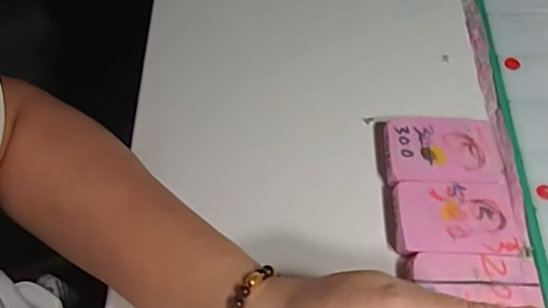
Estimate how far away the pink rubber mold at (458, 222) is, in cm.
30.1
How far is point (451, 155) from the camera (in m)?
0.32
